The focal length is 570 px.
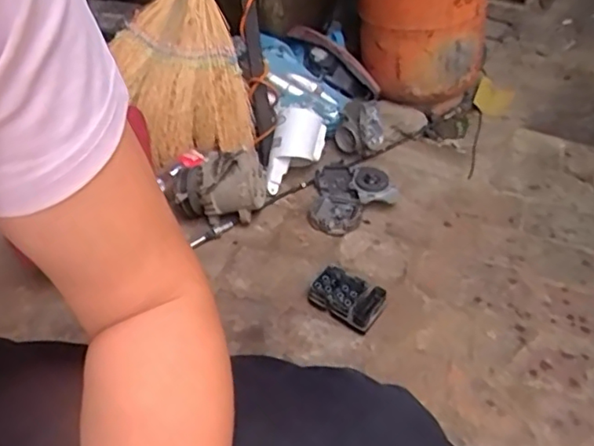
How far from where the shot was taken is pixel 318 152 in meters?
1.286

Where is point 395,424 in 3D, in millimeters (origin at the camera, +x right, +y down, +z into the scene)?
(56, 114, 331)

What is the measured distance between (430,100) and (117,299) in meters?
1.257

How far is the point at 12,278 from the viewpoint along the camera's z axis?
1063 mm

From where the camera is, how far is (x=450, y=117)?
146.6cm

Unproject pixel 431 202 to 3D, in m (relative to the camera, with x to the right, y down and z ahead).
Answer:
(0.294, -0.044, 1.247)

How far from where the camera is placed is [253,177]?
113.9cm

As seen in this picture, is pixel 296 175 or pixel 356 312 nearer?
pixel 356 312

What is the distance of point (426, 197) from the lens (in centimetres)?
125.8

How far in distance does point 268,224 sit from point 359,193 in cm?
20.8

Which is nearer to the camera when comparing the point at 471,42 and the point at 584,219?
the point at 584,219

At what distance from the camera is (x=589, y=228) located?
1.189m

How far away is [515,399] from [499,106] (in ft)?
2.884

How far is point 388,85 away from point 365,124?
229 mm

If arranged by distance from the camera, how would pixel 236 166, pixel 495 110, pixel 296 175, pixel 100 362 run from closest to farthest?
pixel 100 362
pixel 236 166
pixel 296 175
pixel 495 110

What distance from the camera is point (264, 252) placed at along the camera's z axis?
113.0cm

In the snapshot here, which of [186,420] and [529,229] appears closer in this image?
[186,420]

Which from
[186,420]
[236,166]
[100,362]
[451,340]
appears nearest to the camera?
[186,420]

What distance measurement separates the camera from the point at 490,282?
107.9cm

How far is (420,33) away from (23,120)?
1.227m

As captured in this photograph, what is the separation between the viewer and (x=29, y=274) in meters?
1.093

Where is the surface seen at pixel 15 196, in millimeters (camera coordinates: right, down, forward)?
(-128, -12, 263)

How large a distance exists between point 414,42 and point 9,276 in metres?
1.010
